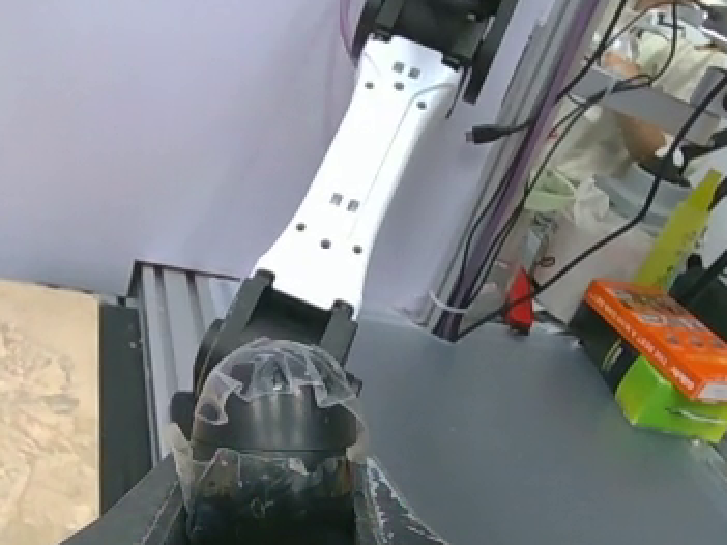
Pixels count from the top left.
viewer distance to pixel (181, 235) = 721 mm
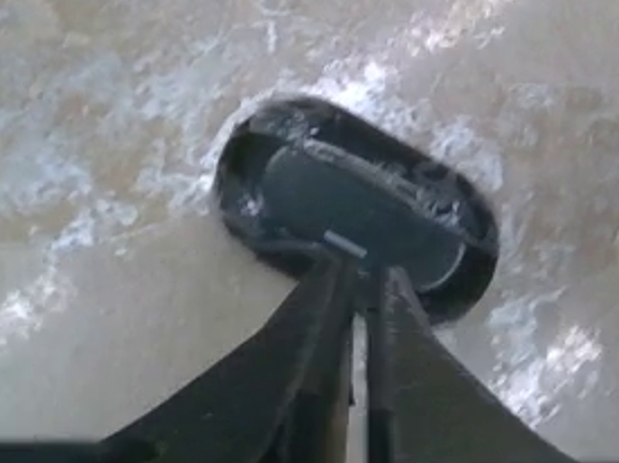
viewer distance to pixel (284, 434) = 78 mm
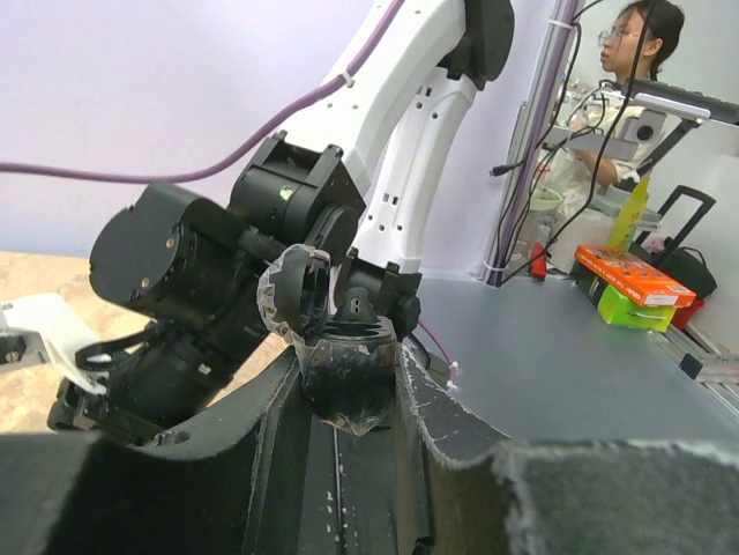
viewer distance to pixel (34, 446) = 33 mm
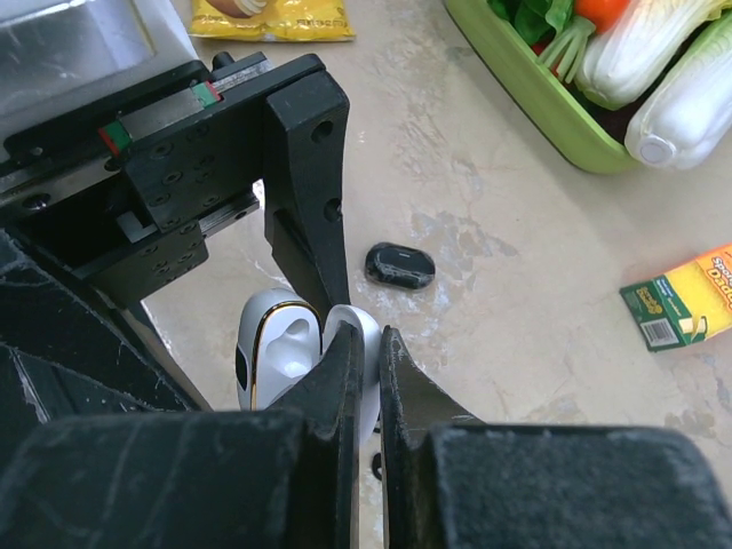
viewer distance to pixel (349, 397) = 87 mm
